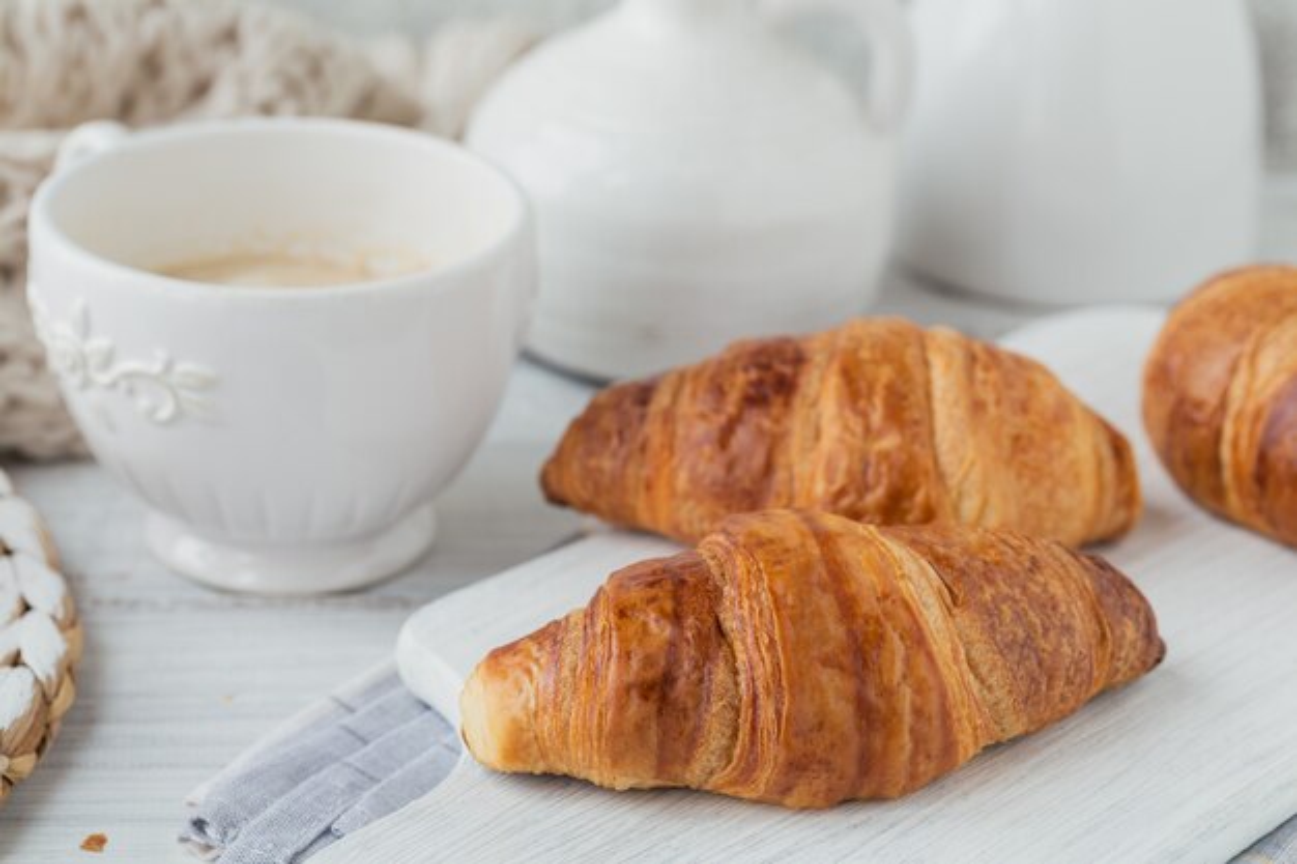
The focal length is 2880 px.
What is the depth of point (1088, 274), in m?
0.779
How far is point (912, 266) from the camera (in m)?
0.819
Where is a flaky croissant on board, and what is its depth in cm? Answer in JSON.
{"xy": [809, 659], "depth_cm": 52.3}
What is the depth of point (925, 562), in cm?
54.4
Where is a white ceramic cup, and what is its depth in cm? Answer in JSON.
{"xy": [282, 365], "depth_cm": 58.2}
